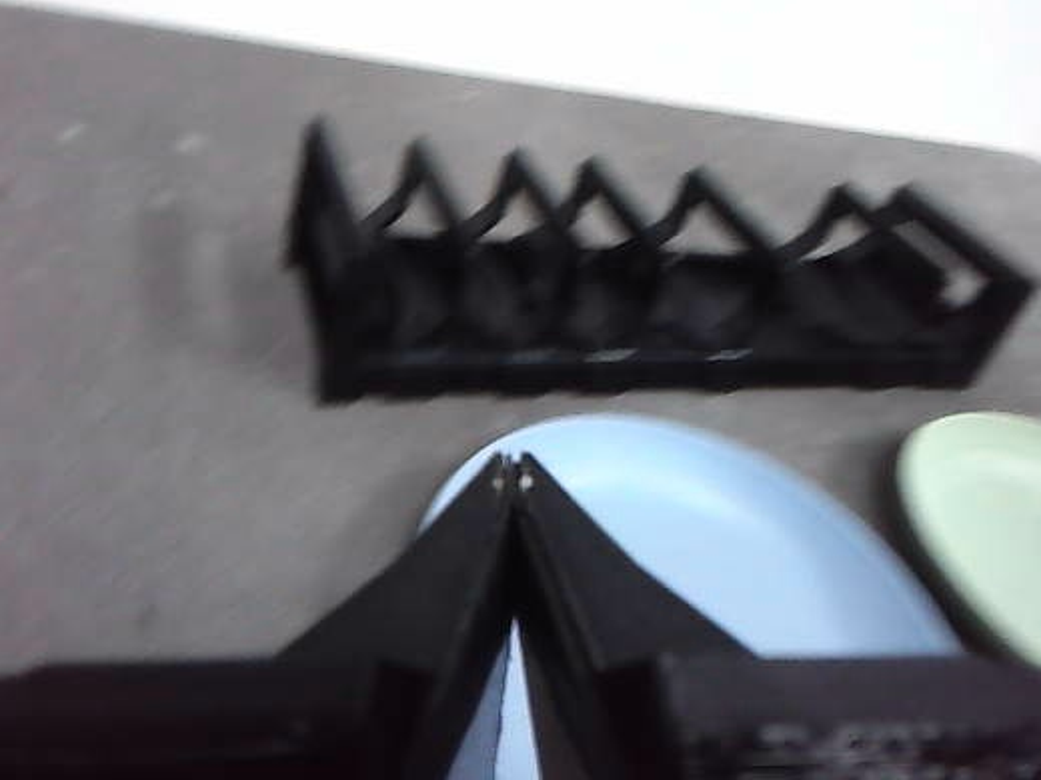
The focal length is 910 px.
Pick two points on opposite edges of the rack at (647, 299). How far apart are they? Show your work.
True size ≈ 40.9 cm
Edge pixels: (286, 256), (1004, 339)
Apparent size = sqrt((1004 - 286)^2 + (339 - 256)^2) = 723 px
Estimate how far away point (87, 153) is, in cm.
50.8
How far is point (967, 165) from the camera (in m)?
0.97
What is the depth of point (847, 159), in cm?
88.0
